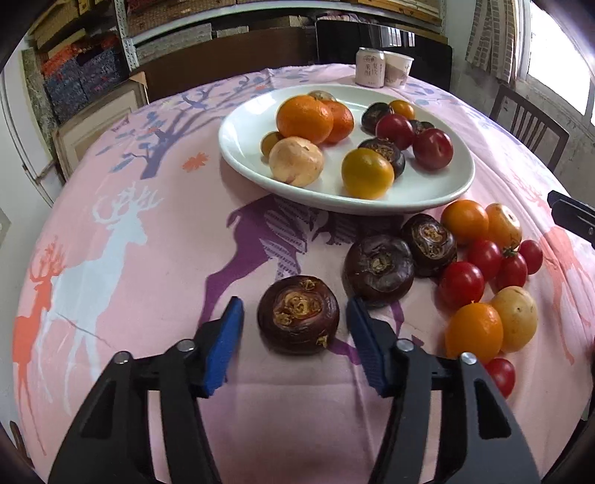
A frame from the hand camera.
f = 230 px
Give me the depth of the surface at (391, 287). Reply in plain English.
The surface at (391, 287) appears at a camera distance of 11.4 cm.

Give me the range from the camera to the surface at (437, 254). Reply in plain English.
From where the picture was taken, the surface at (437, 254) is about 12.0 cm away.

Nearer to camera: the surface at (140, 118), or the surface at (128, 89)? Reply in plain English.
Between the surface at (140, 118) and the surface at (128, 89), the lens is nearest to the surface at (140, 118).

What's the distance to the surface at (202, 237) from the camera position? Reply in plain English.
The camera's distance to the surface at (202, 237) comes out to 15.9 cm.

Between the surface at (287, 48) and the surface at (210, 172), which is nearer the lens? Reply in plain English.
Between the surface at (210, 172) and the surface at (287, 48), the one more in the foreground is the surface at (210, 172).

